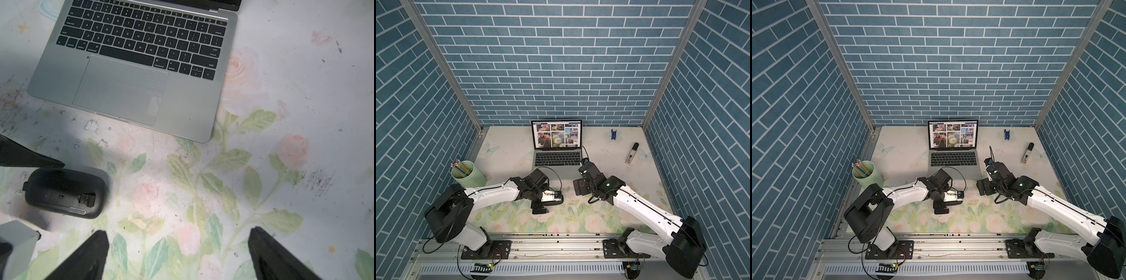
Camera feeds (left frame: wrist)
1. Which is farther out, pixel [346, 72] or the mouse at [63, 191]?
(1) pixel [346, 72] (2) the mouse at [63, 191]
1
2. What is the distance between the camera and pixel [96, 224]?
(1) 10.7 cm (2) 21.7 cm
2
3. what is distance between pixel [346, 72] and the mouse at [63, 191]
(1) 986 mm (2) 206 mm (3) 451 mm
3
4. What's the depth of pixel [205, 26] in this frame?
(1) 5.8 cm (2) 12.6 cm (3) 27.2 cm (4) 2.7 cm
3
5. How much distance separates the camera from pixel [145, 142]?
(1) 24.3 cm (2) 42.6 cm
1
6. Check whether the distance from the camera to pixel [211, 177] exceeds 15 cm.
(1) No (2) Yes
2
